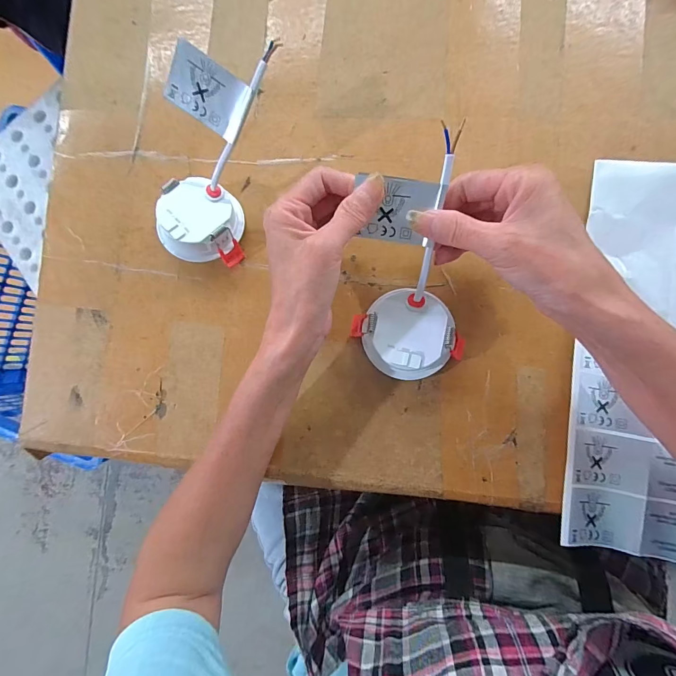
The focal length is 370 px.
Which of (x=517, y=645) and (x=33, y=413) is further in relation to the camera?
(x=33, y=413)

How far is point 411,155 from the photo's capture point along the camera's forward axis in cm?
31.3

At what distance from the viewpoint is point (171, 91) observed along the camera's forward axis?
266 mm

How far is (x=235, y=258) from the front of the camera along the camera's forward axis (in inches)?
12.68

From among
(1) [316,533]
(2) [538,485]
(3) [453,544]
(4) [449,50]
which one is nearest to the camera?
(2) [538,485]

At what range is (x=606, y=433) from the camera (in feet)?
0.918

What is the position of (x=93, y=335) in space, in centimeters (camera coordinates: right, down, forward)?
(-22.1, -0.2, 33.5)

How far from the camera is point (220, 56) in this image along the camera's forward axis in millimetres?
335

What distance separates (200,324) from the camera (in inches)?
12.98

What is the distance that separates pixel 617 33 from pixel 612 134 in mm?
85

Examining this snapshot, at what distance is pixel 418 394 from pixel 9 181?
927 mm

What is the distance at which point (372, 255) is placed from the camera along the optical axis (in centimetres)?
31.5

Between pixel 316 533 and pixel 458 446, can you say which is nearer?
pixel 458 446

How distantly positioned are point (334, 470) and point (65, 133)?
15.47 inches

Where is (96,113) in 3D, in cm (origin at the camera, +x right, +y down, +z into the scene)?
(-22.6, -21.0, 34.6)

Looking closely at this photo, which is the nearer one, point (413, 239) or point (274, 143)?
point (413, 239)

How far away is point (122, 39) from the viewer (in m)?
0.348

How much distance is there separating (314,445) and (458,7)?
39.1 cm

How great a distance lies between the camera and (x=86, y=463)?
741 mm

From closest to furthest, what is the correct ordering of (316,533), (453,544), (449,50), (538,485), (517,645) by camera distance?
(517,645), (538,485), (449,50), (453,544), (316,533)

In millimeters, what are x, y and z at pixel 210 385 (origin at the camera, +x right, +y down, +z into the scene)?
(-111, 41, 324)

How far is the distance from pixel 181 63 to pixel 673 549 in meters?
0.493

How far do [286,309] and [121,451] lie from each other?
0.220 m
